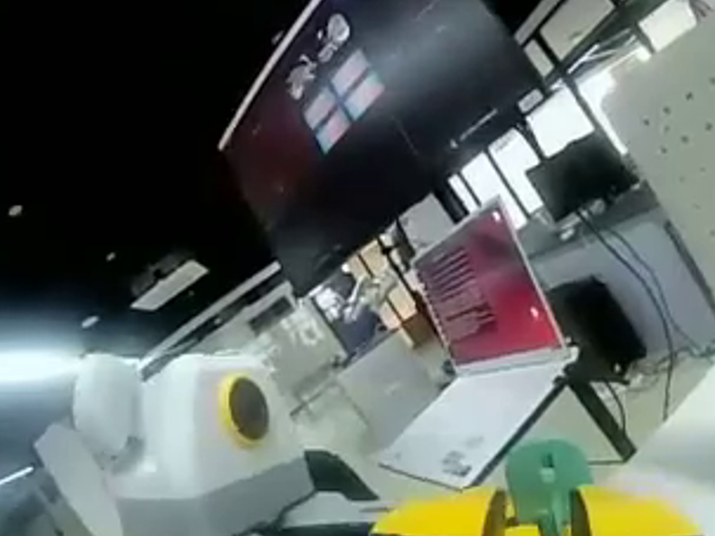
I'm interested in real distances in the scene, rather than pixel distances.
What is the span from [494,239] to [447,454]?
1.033ft

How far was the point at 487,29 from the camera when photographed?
0.526 m

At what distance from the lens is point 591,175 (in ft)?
8.568

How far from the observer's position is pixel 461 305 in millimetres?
847

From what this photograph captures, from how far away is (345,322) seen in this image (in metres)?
5.081

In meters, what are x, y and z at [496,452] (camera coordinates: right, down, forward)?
(0.157, 0.225, 0.561)

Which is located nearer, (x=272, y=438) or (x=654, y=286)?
(x=272, y=438)

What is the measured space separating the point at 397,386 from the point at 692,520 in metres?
3.943

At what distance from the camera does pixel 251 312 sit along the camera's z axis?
6.289 m

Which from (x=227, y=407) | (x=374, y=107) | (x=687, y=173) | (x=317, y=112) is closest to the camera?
(x=227, y=407)

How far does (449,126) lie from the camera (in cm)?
61.0

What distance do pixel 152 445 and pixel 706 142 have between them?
364 mm

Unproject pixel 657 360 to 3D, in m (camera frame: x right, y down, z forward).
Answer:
(1.567, 0.518, 2.288)

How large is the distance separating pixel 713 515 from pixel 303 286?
29.73 inches

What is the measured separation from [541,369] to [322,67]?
55.5cm

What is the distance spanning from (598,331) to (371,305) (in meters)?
2.772

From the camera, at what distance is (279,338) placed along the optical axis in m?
6.245

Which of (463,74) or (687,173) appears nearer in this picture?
(687,173)

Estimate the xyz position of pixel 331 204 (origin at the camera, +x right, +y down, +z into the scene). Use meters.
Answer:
(-0.044, -0.100, 0.804)

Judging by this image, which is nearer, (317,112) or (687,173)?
(687,173)

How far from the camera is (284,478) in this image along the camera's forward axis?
0.183 m

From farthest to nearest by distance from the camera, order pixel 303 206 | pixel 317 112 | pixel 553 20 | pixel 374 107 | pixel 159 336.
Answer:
pixel 159 336 > pixel 553 20 > pixel 303 206 > pixel 317 112 > pixel 374 107

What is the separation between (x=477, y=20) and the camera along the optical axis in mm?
530
